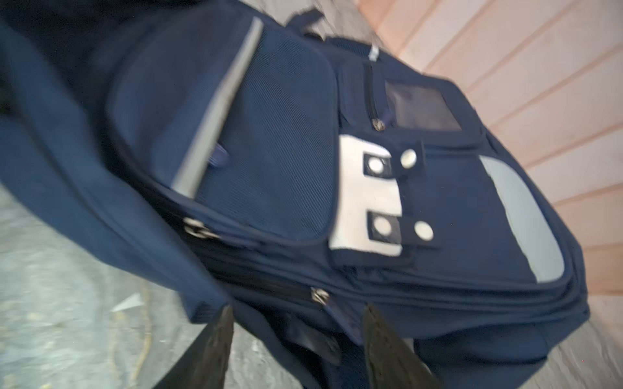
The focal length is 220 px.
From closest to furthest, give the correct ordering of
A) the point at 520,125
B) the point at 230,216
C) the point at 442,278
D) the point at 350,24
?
the point at 230,216, the point at 442,278, the point at 520,125, the point at 350,24

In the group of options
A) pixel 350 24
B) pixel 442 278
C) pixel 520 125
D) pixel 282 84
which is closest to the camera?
pixel 442 278

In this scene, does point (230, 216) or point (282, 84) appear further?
point (282, 84)

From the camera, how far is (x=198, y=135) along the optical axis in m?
0.15

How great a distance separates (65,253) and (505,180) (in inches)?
16.03

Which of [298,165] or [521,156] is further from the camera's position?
[521,156]

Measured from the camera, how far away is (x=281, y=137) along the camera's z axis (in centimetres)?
17.6

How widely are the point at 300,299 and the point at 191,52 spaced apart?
0.20 metres

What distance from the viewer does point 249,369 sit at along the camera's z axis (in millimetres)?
176

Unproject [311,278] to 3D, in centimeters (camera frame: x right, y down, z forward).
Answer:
(1.0, 5.8, 15.3)

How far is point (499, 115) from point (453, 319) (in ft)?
1.15

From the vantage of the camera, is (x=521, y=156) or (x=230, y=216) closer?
(x=230, y=216)

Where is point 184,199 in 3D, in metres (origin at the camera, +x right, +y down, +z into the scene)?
(-0.068, 0.005, 0.131)

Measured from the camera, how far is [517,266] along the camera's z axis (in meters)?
0.18

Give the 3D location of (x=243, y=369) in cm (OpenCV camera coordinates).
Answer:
(-4.3, 13.5, 17.6)

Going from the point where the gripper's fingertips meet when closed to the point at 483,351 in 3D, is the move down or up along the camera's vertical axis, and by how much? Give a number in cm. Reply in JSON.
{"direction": "down", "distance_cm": 6.6}

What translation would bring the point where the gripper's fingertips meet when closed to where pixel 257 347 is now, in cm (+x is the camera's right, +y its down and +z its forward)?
(-3.2, 7.3, 8.9)

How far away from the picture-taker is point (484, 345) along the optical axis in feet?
0.55

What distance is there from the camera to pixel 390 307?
0.16m

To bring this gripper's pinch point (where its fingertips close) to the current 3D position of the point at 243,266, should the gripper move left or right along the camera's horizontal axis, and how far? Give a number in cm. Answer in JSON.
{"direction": "left", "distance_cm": 3.6}

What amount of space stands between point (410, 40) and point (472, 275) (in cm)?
41.2

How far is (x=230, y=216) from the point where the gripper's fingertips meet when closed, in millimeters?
70

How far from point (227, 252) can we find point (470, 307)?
0.18 metres

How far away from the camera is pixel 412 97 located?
26.4 centimetres

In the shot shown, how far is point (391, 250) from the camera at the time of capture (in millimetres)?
162

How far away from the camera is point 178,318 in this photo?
17.6cm

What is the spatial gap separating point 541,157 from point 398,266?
14.17 inches
